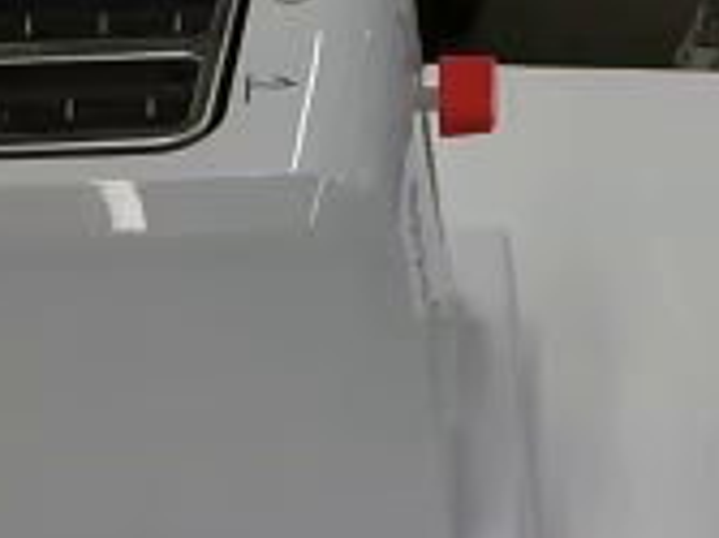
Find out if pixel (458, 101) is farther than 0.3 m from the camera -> Yes.
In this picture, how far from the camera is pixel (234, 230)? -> Estimated at 0.360 m.
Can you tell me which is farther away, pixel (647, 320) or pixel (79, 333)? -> Probably pixel (647, 320).
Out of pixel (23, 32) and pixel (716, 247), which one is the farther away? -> The more distant is pixel (716, 247).
